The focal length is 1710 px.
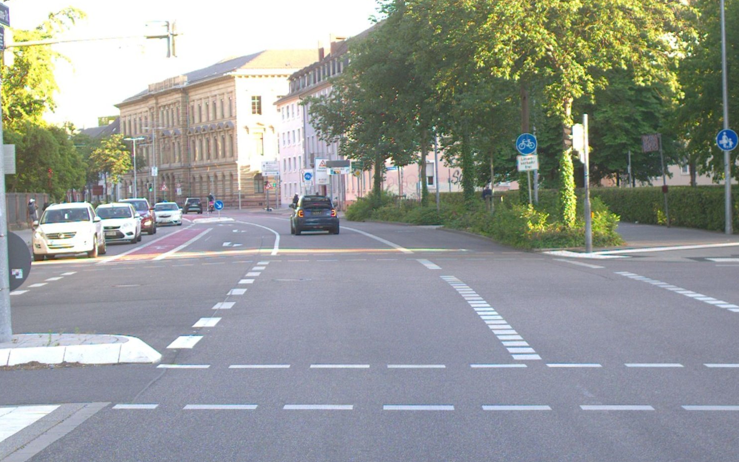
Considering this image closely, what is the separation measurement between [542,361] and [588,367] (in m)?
0.68

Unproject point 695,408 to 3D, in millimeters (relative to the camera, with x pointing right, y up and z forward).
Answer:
(2329, -1260, 12207)

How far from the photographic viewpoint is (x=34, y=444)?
10403 millimetres

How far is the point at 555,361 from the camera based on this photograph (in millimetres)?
15745

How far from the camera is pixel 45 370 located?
50.2ft

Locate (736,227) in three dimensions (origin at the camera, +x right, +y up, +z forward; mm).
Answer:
(10807, 113, 50290)

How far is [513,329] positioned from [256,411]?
7570 millimetres

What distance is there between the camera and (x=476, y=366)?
50.3ft

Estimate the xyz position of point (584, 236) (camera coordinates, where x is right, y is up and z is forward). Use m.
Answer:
(5.49, -0.15, 43.51)

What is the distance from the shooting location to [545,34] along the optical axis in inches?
1604

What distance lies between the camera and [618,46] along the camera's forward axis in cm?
4356

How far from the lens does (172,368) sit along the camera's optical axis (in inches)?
593

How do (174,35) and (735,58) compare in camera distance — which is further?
(735,58)

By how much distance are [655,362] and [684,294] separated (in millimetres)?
9426

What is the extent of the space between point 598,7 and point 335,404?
30.4 meters

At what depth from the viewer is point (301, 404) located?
1237 cm

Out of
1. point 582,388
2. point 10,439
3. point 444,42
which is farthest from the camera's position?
point 444,42

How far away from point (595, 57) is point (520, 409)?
1264 inches

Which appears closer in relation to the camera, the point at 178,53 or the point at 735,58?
the point at 178,53

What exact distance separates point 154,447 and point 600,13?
3416cm

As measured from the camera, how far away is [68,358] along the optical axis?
15.5 meters

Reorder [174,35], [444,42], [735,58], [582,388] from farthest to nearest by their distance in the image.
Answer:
1. [735,58]
2. [444,42]
3. [174,35]
4. [582,388]

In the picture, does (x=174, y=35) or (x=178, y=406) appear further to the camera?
(x=174, y=35)
